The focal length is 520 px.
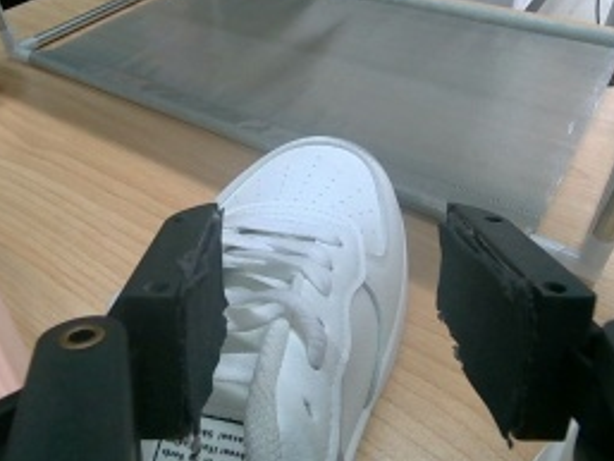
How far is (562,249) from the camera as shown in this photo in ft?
0.859

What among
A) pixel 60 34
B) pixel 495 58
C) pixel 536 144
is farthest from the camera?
pixel 60 34

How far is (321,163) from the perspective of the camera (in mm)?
232

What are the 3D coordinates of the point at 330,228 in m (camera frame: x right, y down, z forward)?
(0.008, -0.001, 0.188)

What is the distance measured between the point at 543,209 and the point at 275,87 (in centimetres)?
20.6

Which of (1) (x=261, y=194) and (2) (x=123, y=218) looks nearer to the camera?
(1) (x=261, y=194)

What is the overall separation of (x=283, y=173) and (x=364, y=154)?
1.58 inches

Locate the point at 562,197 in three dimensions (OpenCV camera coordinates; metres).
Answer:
(0.143, -0.019, 0.295)

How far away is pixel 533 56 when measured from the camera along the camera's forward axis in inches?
15.92

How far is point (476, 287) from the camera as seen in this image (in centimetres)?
8.8

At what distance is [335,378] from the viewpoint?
126 millimetres

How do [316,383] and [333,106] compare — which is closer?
[316,383]

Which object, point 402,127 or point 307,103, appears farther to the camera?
point 307,103

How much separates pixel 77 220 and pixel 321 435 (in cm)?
23.7

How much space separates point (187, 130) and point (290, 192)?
0.171m

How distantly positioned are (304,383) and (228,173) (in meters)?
0.225

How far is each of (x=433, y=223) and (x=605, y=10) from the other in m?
1.958

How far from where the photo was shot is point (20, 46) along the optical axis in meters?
0.445

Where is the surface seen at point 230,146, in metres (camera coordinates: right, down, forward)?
(-0.051, -0.056, 0.341)

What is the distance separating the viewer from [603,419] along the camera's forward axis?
69 mm

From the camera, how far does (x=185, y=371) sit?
2.94 inches

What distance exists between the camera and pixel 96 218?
0.298 meters

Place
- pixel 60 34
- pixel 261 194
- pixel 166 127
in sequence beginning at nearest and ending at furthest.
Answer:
pixel 261 194, pixel 166 127, pixel 60 34
